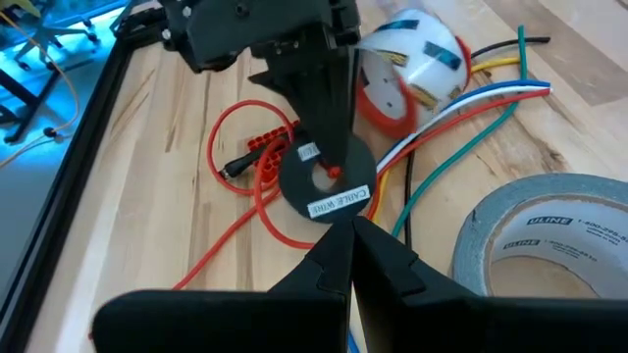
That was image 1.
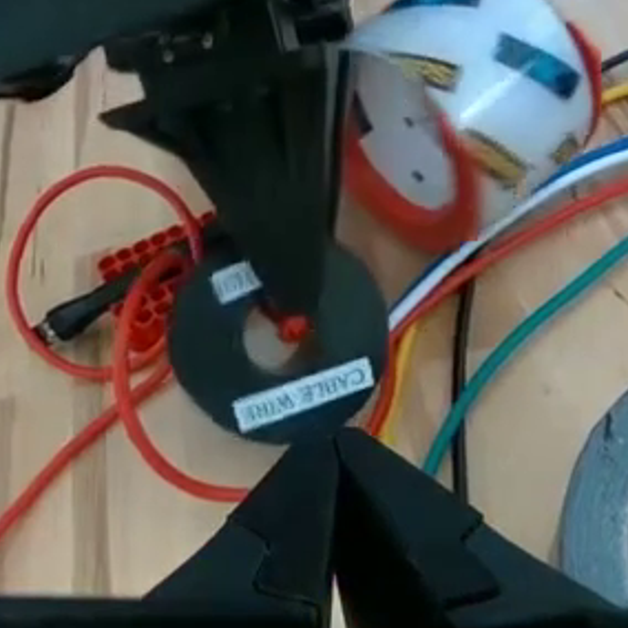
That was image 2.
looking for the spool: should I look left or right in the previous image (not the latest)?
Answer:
right
